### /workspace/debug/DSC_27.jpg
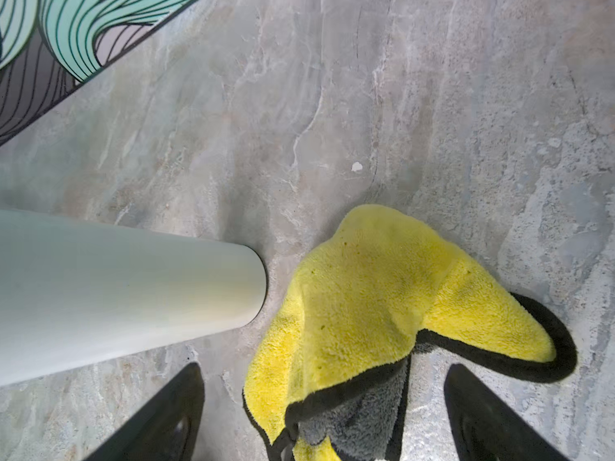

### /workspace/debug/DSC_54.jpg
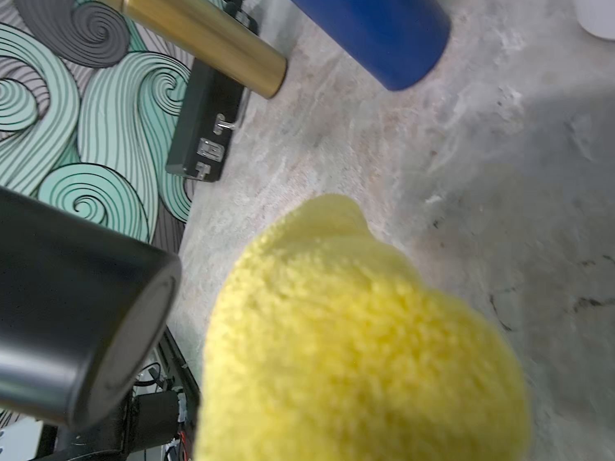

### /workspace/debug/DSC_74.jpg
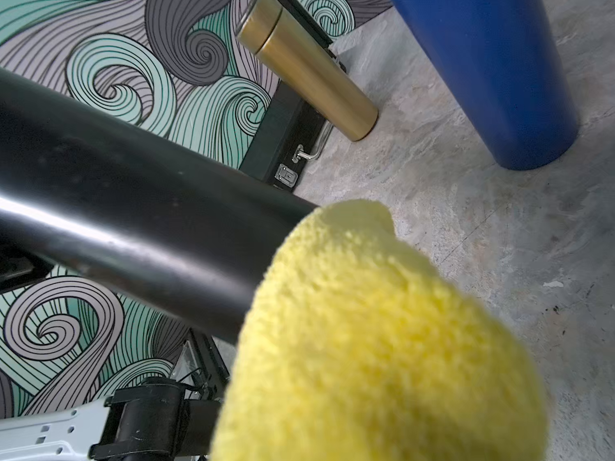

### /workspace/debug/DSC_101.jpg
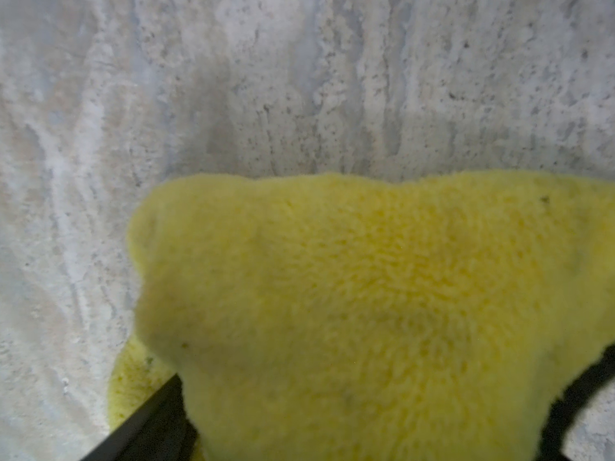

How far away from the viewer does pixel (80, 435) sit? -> 4.5 in
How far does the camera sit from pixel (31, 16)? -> 3.4 in
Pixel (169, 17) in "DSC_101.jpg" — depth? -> 3.3 in
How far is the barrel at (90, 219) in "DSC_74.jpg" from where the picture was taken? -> 3.5 in
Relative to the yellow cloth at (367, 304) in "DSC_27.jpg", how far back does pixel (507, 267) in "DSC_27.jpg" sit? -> 1.1 in
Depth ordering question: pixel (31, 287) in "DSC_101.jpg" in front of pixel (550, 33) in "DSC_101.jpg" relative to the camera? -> no
